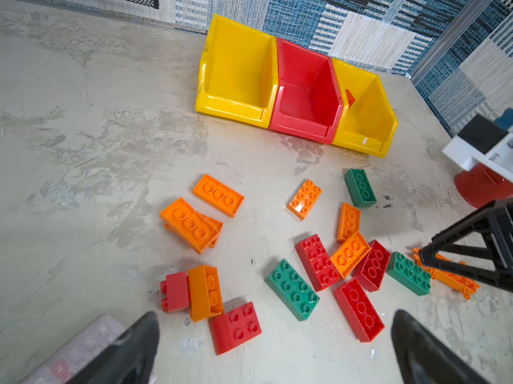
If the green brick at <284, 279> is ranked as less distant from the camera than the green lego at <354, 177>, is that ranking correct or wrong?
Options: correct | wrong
correct
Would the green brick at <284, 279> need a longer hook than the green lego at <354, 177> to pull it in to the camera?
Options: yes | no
no
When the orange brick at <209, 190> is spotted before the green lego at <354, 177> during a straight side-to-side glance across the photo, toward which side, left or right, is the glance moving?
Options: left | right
right
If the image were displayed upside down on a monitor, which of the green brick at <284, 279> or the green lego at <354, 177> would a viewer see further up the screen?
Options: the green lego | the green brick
the green brick
